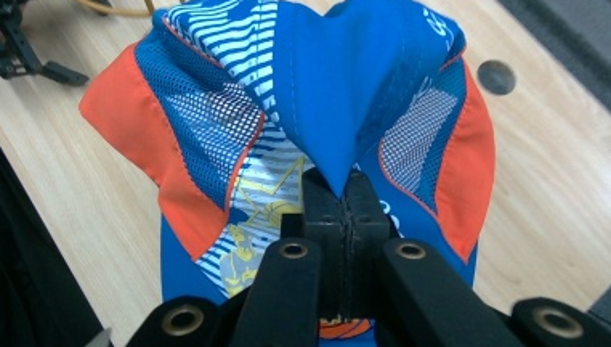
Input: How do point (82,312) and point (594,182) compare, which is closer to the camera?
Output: point (82,312)
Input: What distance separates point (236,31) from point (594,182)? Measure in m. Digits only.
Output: 0.462
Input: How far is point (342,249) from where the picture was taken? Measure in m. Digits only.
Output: 0.082
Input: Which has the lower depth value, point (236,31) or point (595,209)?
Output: point (236,31)
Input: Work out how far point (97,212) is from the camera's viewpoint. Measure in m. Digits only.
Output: 0.347
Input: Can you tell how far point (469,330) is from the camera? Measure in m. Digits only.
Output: 0.050
